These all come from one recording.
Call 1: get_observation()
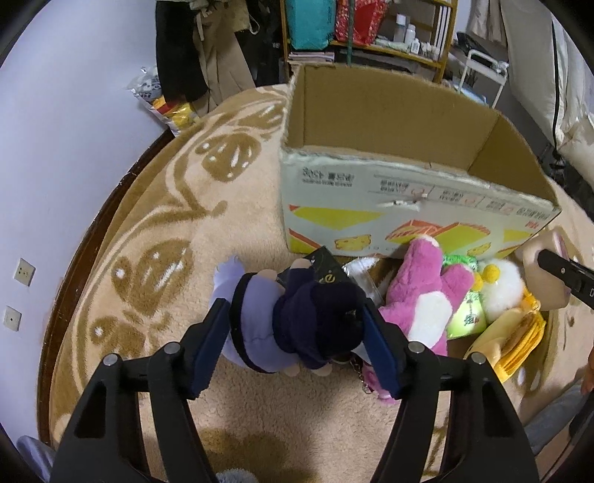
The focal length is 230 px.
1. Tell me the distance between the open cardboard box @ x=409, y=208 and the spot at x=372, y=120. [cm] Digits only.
14.2
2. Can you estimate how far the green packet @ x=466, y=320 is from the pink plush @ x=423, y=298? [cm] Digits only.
6.0
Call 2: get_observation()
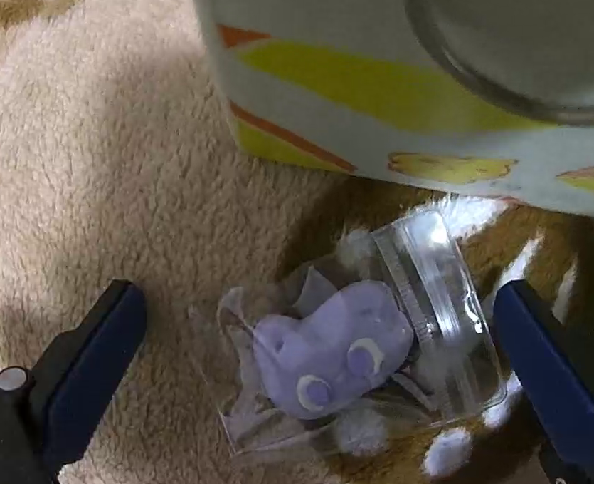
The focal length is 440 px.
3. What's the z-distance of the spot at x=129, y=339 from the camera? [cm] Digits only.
10.3
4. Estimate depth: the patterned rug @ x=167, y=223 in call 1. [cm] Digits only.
23.4
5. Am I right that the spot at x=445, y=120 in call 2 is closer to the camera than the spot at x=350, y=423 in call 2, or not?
yes
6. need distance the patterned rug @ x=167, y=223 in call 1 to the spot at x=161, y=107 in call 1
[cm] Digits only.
82.6
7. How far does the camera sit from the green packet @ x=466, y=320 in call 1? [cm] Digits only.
13.8
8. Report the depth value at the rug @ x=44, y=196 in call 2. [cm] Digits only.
11.8
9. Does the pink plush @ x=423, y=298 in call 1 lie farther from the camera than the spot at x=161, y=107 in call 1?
no
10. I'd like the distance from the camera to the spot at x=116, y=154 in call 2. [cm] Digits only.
11.9
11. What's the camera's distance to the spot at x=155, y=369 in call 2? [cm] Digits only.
11.4
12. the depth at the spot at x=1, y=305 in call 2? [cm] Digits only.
11.4
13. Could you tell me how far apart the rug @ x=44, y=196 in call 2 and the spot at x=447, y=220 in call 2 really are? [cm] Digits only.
11.9
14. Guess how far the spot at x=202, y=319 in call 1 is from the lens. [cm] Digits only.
17.6
